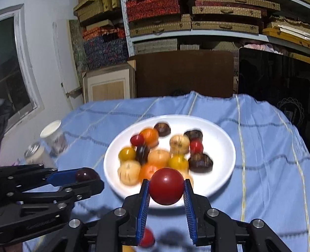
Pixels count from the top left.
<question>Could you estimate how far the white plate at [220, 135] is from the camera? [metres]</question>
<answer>0.310 metres</answer>
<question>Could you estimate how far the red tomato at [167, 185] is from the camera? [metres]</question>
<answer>0.101 metres</answer>
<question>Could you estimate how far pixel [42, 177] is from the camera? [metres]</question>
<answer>0.141 metres</answer>
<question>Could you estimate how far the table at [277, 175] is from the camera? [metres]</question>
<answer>0.195 metres</answer>
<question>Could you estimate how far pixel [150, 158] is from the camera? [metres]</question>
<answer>0.274 metres</answer>
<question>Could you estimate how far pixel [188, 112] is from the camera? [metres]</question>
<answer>0.462 metres</answer>
